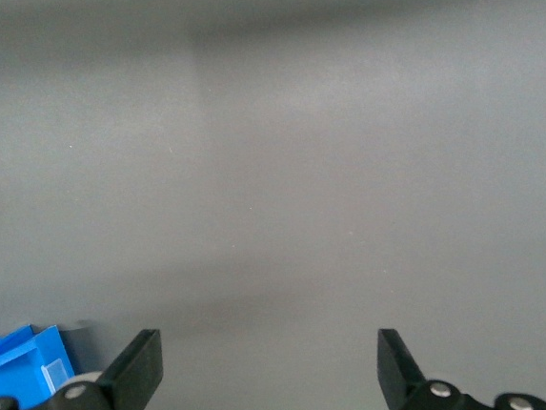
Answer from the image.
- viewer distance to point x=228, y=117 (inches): 22.3
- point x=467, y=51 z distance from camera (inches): 21.2
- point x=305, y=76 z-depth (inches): 21.7
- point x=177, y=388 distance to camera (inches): 25.3
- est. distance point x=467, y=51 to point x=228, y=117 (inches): 14.6
